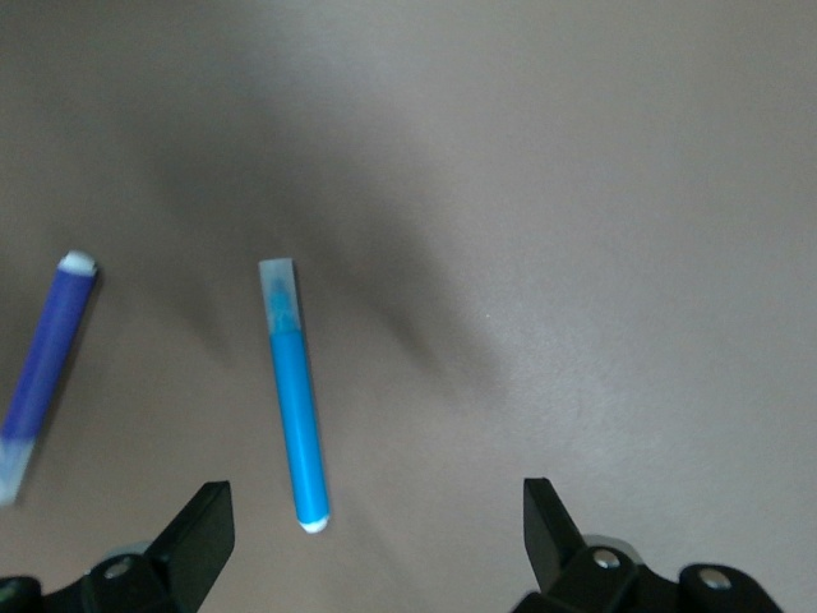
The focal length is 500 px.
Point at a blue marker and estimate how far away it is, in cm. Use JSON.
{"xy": [295, 397], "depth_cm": 23.1}
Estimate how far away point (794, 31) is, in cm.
21.7
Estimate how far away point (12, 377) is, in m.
0.24
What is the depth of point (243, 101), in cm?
22.9
